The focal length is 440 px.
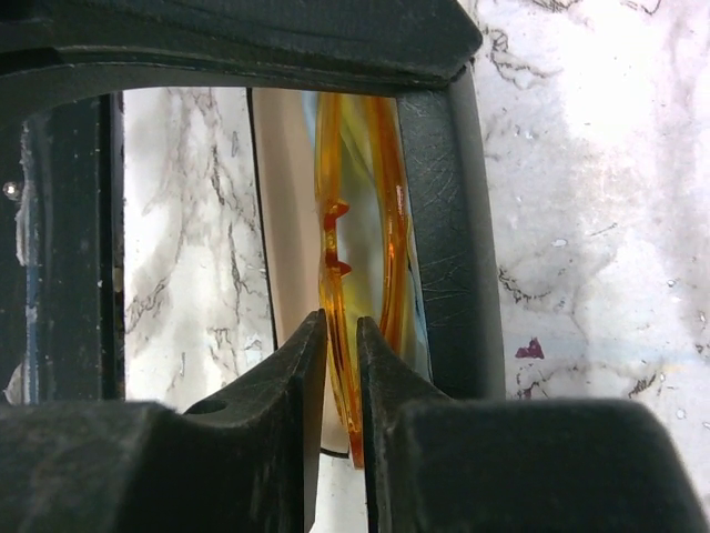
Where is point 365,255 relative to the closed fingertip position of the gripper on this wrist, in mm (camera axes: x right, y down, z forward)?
(8, -25, 14)

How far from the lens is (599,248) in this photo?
5.71 inches

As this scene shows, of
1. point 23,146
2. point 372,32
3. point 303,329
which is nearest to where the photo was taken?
point 372,32

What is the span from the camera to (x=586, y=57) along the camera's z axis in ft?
0.484

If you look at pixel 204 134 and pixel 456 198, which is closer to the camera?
pixel 456 198

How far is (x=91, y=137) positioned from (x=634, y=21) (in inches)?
10.80

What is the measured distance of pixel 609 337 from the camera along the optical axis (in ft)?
0.470

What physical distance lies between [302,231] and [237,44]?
0.102 m

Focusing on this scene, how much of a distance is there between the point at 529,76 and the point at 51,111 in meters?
0.278

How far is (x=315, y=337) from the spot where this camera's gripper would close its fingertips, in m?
0.027

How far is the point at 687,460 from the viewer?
0.134m

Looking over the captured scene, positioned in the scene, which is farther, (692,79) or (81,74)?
(692,79)

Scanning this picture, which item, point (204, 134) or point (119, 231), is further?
point (119, 231)

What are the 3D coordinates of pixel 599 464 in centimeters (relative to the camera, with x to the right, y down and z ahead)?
(1.7, 1.4, 3.0)

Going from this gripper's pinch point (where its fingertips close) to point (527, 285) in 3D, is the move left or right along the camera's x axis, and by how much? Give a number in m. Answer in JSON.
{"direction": "right", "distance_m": 0.066}

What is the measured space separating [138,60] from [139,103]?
0.179 m

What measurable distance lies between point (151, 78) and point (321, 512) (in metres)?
0.176

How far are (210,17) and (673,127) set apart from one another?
0.141 meters

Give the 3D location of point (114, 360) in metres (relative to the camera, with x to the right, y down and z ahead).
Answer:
(-0.139, 0.052, 0.247)

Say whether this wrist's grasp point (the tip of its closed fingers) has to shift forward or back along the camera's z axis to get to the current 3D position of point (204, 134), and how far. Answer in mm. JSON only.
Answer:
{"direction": "forward", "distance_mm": 68}

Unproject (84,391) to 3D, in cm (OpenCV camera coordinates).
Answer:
(-16.1, 7.2, 25.3)

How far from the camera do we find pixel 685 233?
0.135 m

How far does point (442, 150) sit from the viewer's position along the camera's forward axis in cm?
9.1

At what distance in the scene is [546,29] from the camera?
153 millimetres

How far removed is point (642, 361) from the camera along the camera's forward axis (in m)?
0.139

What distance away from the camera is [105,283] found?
0.827 ft

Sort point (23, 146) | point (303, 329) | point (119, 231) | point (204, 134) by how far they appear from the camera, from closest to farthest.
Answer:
point (303, 329), point (204, 134), point (119, 231), point (23, 146)
